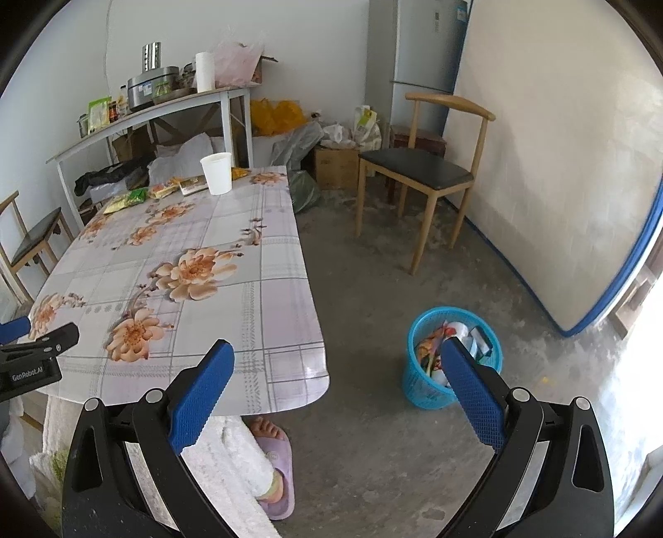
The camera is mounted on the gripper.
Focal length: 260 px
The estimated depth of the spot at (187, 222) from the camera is 16 in.
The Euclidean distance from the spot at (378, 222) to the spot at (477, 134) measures 33 in.
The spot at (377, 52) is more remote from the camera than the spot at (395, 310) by 21 in.
